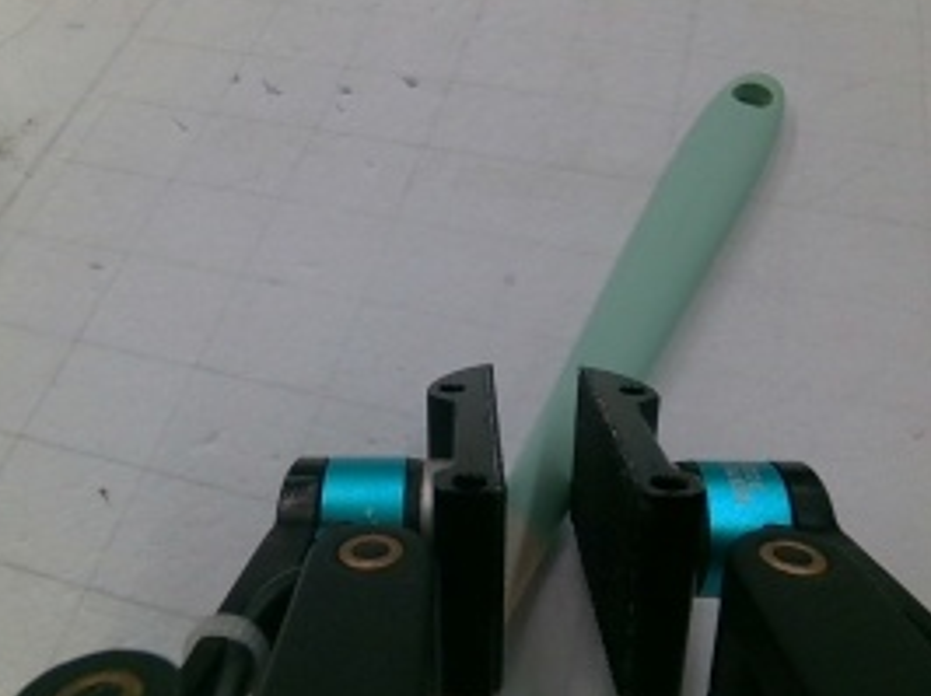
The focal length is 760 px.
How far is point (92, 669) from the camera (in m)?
0.059
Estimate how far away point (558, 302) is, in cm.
13.3
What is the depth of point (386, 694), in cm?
5.3
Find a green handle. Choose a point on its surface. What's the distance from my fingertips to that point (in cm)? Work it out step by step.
Where the fingertips would meet: pixel (527, 449), depth ≈ 11.4 cm
Green handle: pixel (715, 166), depth ≈ 13.4 cm
Forward = object depth - fingertip depth = 13.4 - 11.4 = 2.0 cm
Right of the fingertips ≈ 3.5 cm
Down from the fingertips ≈ -4.9 cm
Distance = √(forward² + right² + down²) = √(2.0² + 3.5² + (-4.9)²) = 6.3 cm
